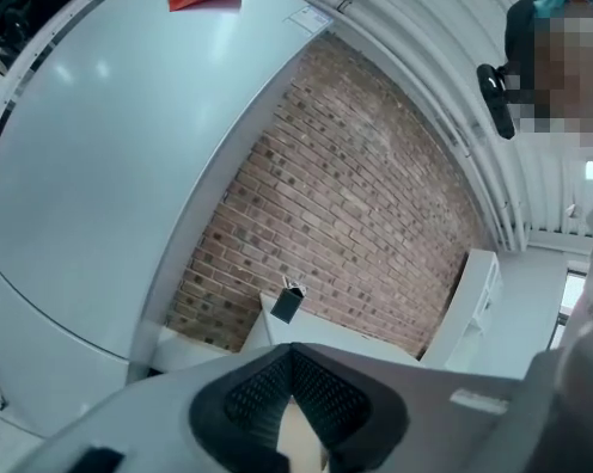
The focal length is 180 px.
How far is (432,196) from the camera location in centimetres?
127.8

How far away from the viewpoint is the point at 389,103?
110.9 cm

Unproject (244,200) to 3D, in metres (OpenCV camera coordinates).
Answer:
(-0.249, -0.179, 0.847)

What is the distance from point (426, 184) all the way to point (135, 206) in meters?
1.666

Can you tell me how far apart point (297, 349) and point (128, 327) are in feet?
1.004

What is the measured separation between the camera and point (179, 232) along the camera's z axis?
0.279 m

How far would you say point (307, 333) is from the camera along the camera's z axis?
0.673 m

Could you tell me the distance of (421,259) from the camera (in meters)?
1.272

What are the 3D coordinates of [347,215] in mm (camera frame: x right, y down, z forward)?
(293, -123, 1029)

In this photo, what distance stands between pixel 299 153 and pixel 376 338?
1333 mm

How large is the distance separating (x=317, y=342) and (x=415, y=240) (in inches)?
42.52

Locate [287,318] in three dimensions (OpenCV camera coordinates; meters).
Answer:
(-0.033, 0.323, 0.663)

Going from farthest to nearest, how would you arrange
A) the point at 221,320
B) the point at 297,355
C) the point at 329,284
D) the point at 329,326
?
the point at 329,284
the point at 329,326
the point at 221,320
the point at 297,355

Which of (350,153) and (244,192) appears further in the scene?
(350,153)

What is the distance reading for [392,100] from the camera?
1121 millimetres

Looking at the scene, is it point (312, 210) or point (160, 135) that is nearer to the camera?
point (160, 135)

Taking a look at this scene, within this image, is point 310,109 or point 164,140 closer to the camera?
point 164,140

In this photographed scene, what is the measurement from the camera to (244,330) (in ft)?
2.859

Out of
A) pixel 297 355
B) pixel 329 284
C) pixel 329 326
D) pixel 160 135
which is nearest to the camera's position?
pixel 297 355

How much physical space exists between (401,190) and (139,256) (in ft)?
4.553

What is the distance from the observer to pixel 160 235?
22.0 cm

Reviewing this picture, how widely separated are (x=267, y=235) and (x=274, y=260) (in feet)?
0.441

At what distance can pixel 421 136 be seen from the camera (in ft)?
4.012
